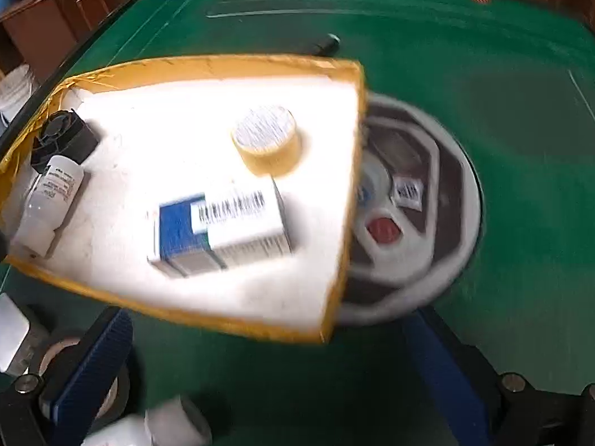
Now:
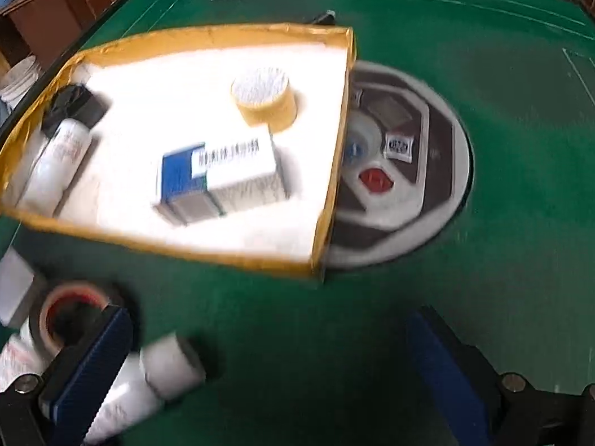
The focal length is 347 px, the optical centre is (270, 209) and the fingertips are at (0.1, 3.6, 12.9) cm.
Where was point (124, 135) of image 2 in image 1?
[119, 171]
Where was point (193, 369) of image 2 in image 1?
[198, 432]
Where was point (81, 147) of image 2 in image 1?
[73, 183]
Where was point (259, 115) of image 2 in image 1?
[262, 161]
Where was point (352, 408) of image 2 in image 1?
out of view
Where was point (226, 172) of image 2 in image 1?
[228, 229]
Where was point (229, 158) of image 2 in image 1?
[231, 214]
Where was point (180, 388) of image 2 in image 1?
out of view
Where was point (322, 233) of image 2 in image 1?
[332, 298]
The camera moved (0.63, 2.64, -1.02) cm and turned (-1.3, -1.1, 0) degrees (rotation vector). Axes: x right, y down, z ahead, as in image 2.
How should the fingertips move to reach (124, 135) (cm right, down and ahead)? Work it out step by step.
Match in image 1: (119, 171)
Lens distortion: too large to triangulate
Depth by eye ≈ 27.3 cm
Right of the camera ≈ -12.4 cm
Down from the camera ≈ -6.4 cm
Offset = (right, down, depth) − fingertips = (-12.4, -6.4, 27.3) − (0.1, 3.6, 12.9) = (-12.5, -10.0, 14.4) cm
If I closed now, would that point be between the fingertips? no
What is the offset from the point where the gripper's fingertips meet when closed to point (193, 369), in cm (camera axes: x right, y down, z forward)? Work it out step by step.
Match in image 1: (198, 432)
Lens distortion: too large to triangulate
Depth by eye ≈ 14.9 cm
Right of the camera ≈ -3.6 cm
Down from the camera ≈ 7.6 cm
Offset = (right, down, depth) − fingertips = (-3.6, 7.6, 14.9) − (0.1, 3.6, 12.9) = (-3.7, 4.0, 2.0) cm
If I closed now, would that point be between the fingertips? no
